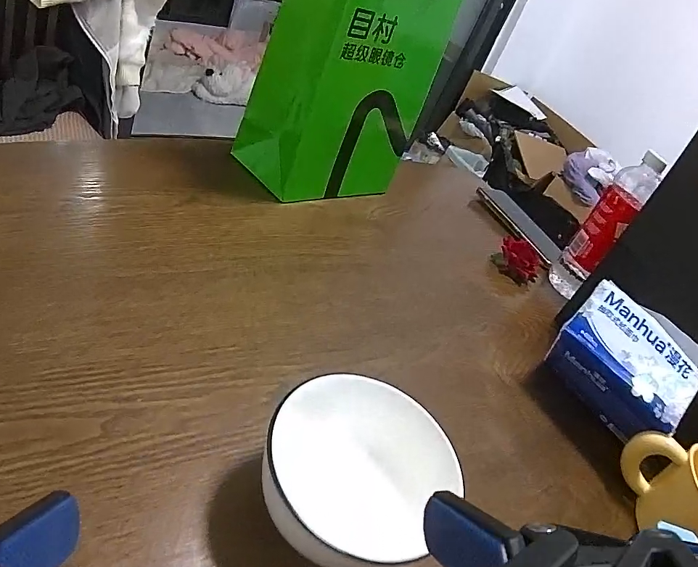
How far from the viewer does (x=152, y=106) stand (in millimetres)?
2368

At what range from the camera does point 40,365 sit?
11.60 inches

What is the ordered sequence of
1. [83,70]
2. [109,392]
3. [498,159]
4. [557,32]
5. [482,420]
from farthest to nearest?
[557,32] → [498,159] → [83,70] → [482,420] → [109,392]

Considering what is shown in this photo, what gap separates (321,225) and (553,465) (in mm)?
320

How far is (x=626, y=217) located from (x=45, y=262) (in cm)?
61.4

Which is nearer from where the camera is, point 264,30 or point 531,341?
point 531,341

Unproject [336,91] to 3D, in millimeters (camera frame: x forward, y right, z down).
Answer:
(509, -7, -188)

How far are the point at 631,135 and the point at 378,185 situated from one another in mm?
2235

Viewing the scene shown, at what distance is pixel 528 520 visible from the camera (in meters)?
0.369

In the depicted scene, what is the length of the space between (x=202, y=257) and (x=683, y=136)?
97.00 inches

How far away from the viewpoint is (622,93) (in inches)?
90.97

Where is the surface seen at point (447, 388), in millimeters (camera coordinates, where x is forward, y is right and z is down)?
(441, 83, 85)

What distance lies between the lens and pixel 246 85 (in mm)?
2599

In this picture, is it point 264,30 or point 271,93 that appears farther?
point 264,30

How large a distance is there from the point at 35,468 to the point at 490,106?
2.739 metres

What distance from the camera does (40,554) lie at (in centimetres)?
9.7

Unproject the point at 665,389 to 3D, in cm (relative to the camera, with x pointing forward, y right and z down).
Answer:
(42.9, 29.3, 8.3)

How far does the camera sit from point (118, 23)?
1041 millimetres

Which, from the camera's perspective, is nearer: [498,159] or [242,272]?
[242,272]

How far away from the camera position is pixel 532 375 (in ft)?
1.689

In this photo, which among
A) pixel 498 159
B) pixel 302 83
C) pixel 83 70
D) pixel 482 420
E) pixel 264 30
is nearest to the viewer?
pixel 482 420

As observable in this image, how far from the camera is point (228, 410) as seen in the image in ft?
1.094
